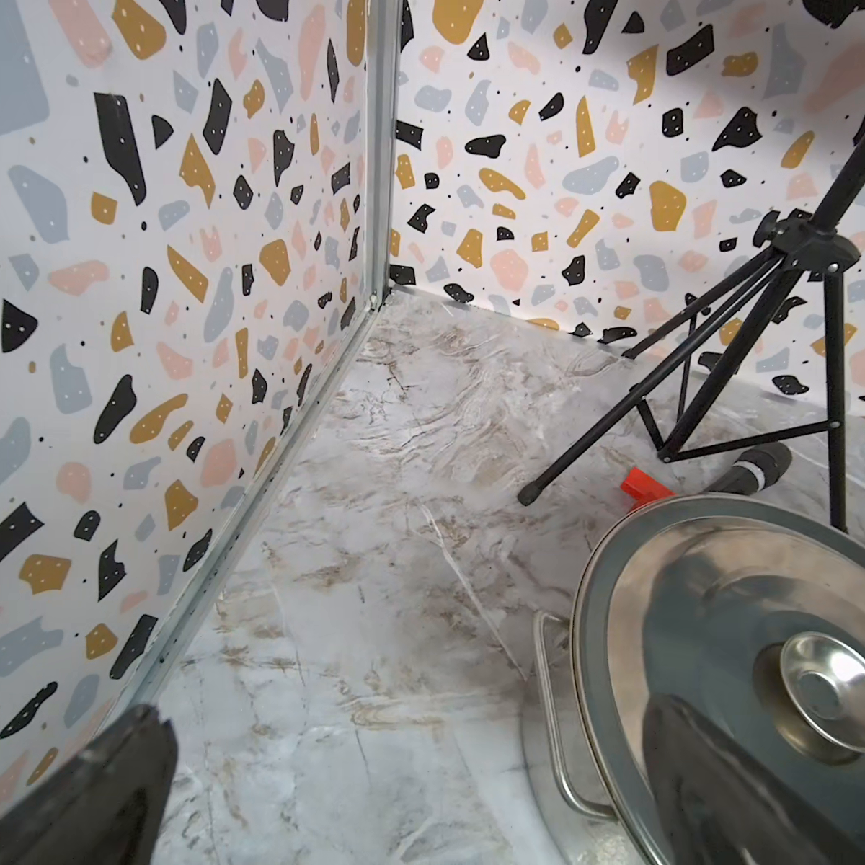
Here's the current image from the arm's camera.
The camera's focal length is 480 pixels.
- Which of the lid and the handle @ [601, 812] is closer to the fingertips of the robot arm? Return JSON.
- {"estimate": "handle"}
